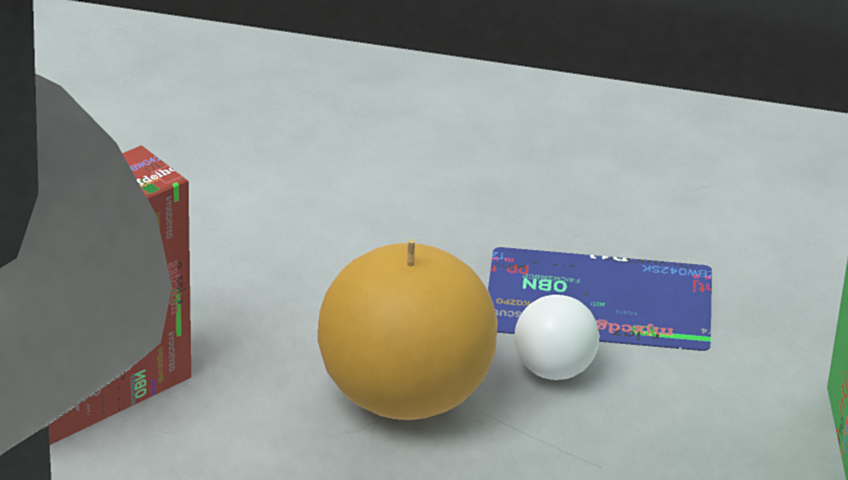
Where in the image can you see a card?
(610,294)

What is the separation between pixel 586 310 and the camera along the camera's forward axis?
1010 millimetres

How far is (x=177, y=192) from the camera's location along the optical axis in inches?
37.75

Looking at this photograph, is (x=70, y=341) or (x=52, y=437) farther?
(x=52, y=437)

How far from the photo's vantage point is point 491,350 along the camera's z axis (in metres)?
0.982

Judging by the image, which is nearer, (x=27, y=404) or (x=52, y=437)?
(x=27, y=404)

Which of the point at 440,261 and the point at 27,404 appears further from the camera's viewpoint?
the point at 440,261

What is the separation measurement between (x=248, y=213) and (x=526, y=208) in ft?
0.366

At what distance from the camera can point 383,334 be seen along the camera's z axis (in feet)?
3.151

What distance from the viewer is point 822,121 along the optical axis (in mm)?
1168

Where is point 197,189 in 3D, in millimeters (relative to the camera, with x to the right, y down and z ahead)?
(-91, -20, 1110)

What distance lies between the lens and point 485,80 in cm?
118.4

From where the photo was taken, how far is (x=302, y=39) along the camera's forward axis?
1205mm

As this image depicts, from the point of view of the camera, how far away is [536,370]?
1.009 meters

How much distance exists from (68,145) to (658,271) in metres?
0.405

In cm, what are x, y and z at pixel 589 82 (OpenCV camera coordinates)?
(7.1, -6.8, 118.6)

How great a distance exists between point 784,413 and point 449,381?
0.427 ft

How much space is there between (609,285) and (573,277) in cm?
1.4
